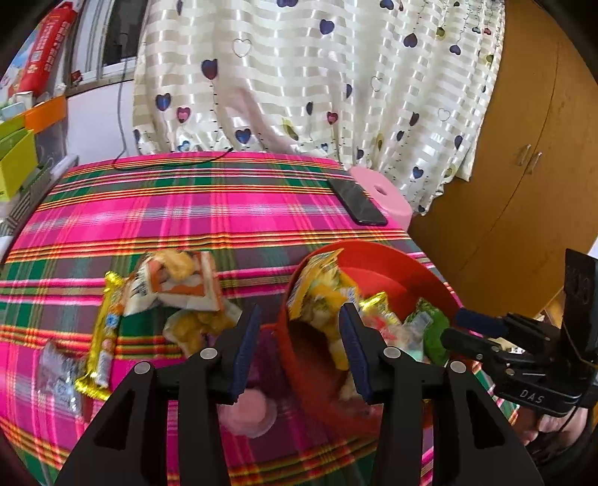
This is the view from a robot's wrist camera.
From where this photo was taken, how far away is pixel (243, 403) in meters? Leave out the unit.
0.128

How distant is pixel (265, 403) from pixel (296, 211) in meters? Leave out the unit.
0.304

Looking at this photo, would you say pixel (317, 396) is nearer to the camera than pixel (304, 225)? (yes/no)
yes

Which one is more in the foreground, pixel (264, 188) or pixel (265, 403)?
pixel (265, 403)

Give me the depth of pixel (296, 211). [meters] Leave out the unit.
0.383

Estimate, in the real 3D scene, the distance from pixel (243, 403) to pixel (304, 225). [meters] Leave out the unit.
0.276

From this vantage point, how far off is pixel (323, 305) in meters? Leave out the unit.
0.165

